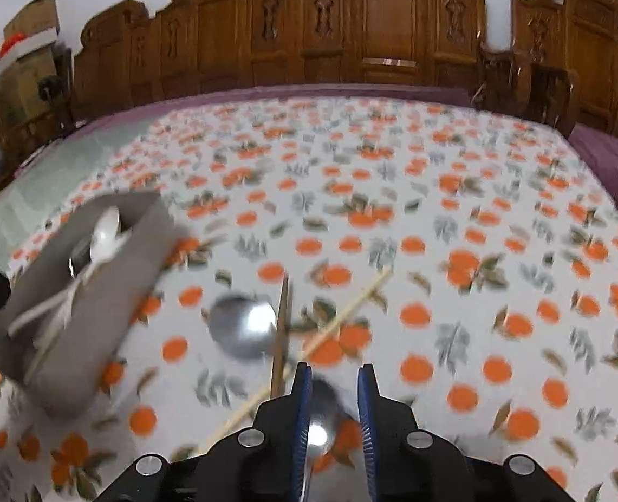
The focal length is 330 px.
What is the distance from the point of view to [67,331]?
0.172 meters

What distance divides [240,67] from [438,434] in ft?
4.713

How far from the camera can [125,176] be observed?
1.522 feet

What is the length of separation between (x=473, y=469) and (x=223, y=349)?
0.603ft

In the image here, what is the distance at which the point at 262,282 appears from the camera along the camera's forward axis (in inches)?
10.11

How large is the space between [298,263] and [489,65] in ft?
3.156

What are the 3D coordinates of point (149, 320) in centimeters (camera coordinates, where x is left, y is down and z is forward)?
(12.8, 5.2, 24.0)

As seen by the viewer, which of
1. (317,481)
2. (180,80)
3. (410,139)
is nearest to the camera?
(317,481)

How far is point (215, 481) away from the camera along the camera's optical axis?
0.188 feet

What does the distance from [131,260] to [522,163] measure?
47.7 centimetres

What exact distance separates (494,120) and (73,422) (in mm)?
721

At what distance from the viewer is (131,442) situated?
164 millimetres

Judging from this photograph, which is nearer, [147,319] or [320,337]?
[320,337]

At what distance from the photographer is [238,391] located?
0.189 m

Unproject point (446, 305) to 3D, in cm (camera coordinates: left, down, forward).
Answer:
(-9.8, 3.8, 22.1)

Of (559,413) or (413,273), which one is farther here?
(413,273)

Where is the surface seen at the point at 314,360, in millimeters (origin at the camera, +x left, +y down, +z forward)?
(-3, 68, 200)

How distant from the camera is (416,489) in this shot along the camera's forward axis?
0.055 m

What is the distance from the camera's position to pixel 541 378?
0.546 feet

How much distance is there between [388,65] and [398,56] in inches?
2.08

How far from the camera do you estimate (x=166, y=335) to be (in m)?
0.227

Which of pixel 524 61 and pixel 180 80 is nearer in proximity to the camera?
pixel 524 61

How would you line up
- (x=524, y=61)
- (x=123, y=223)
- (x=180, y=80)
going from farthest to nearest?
(x=180, y=80) > (x=524, y=61) > (x=123, y=223)
